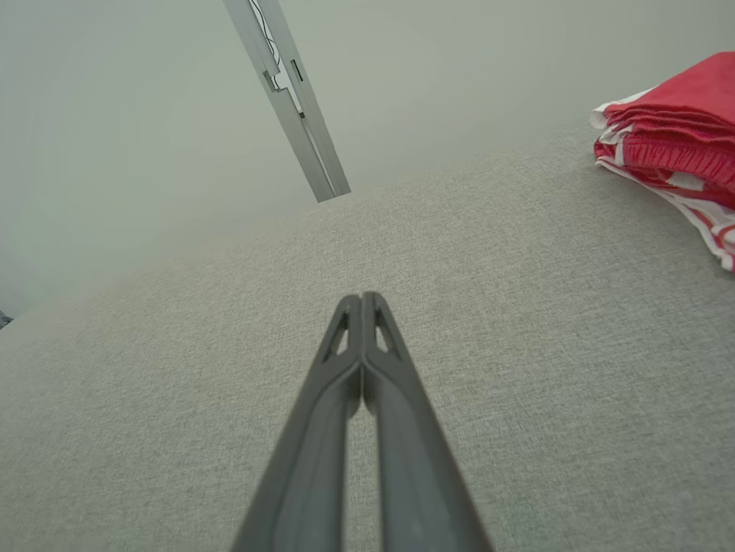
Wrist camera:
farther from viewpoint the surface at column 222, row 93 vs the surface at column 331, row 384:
surface at column 222, row 93
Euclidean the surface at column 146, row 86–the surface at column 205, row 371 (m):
0.63
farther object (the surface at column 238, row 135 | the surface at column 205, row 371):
surface at column 238, row 135
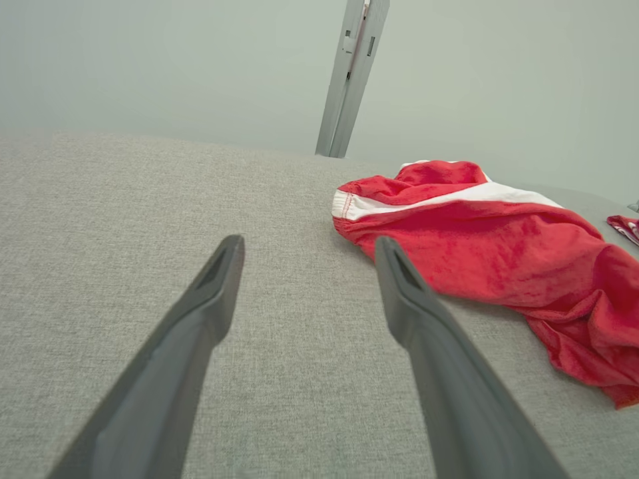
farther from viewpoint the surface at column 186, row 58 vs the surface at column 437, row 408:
surface at column 186, row 58
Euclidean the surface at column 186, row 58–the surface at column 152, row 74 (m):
0.08
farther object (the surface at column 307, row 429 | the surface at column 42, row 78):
surface at column 42, row 78
